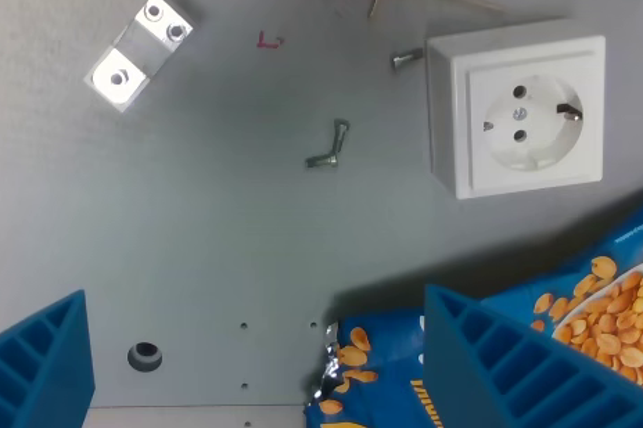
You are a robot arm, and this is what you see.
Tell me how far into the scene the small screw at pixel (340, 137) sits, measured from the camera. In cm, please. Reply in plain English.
The depth of the small screw at pixel (340, 137) is 39.1 cm.
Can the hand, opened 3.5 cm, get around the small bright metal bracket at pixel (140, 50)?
yes
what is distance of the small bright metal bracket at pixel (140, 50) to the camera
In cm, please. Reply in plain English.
The camera sees the small bright metal bracket at pixel (140, 50) at a depth of 35.6 cm.
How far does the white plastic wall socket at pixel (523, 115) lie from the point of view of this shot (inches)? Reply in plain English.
The z-distance from the camera to the white plastic wall socket at pixel (523, 115) is 14.1 in.
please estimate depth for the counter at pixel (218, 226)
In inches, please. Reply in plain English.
From where the picture was taken, the counter at pixel (218, 226) is about 16.2 in away.
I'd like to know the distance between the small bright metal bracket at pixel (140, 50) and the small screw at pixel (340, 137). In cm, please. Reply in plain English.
The distance separating the small bright metal bracket at pixel (140, 50) and the small screw at pixel (340, 137) is roughly 10.0 cm.
